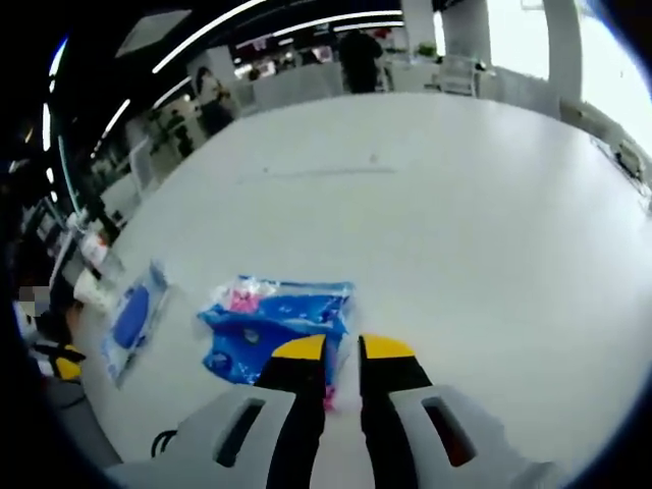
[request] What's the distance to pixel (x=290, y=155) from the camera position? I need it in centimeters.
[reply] The depth is 40.1 centimeters.
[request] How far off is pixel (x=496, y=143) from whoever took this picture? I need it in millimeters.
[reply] Depth: 321 millimeters.
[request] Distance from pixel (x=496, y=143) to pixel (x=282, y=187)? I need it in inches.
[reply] Around 17.0 inches, point to point.
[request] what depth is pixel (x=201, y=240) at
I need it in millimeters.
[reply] That's 283 millimeters.
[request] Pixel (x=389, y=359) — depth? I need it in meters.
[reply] Close to 0.080 meters.
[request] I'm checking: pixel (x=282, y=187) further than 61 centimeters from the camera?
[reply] no
